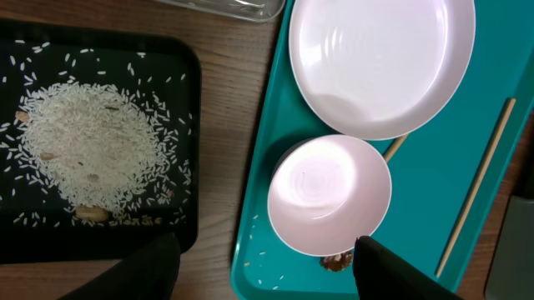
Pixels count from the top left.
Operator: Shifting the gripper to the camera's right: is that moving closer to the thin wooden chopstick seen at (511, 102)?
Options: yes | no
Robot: yes
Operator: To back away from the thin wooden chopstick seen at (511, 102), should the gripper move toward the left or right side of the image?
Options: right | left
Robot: left
